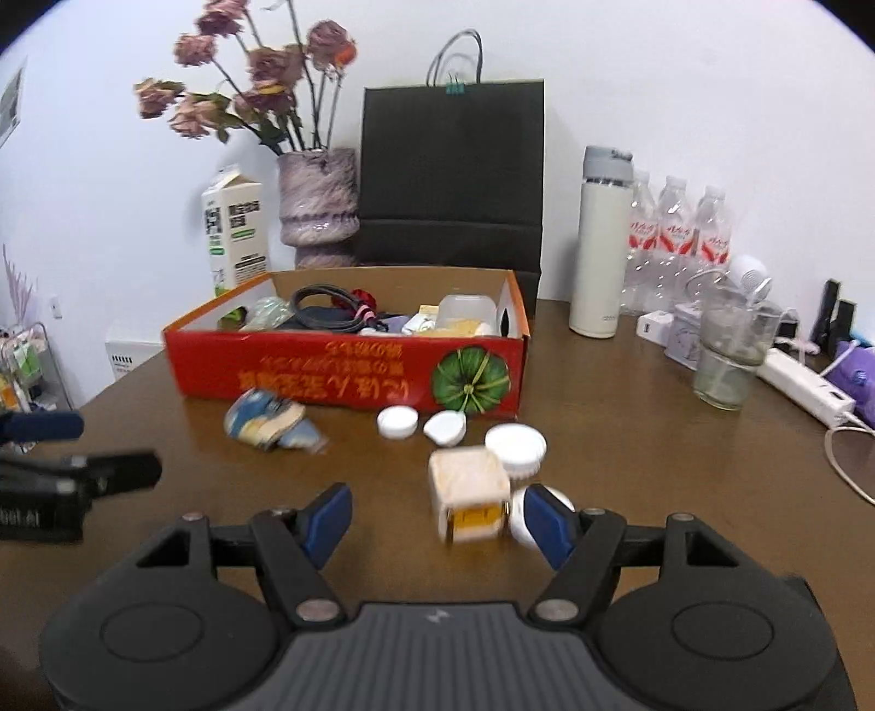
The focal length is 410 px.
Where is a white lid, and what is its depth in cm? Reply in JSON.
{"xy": [396, 423], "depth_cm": 29.3}
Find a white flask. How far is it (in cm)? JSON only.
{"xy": [606, 193], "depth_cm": 38.8}
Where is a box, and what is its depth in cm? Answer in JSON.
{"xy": [308, 366], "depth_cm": 30.5}
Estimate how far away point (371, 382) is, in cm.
30.5
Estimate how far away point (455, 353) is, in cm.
28.3
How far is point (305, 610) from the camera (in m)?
0.06
